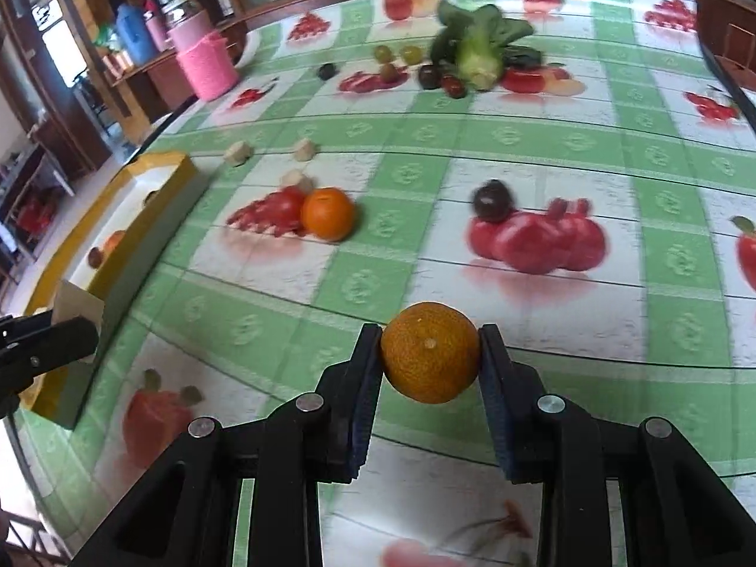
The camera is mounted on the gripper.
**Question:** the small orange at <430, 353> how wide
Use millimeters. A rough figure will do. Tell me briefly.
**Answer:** Probably around 30 mm.

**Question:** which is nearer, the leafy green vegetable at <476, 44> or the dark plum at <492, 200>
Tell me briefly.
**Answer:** Looks like the dark plum.

